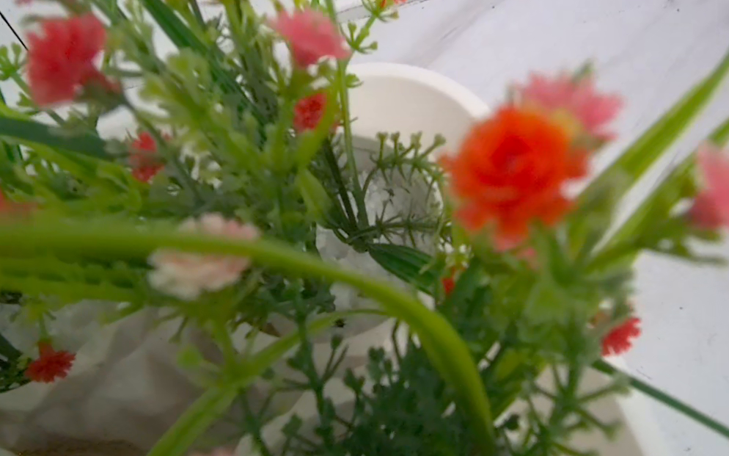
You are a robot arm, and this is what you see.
| the point at [578, 51] distance from lens | 0.294 meters. |
| the point at [481, 71]/the point at [672, 417] closer to camera | The point at [672, 417]. |
| sensor-to-point at [705, 51] distance | 0.287 meters. |
